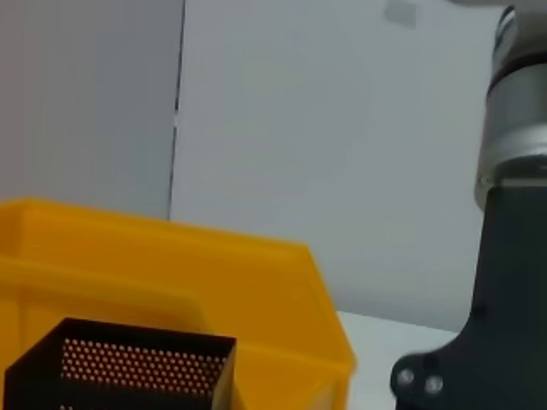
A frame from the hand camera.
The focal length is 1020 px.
The depth of the spot at (105, 178) is 84.9 centimetres.
The depth of the bin at (91, 303) is 44.7 centimetres.
The depth of the spot at (273, 145) is 93.5 centimetres.
The depth of the spot at (143, 172) is 91.4 centimetres.
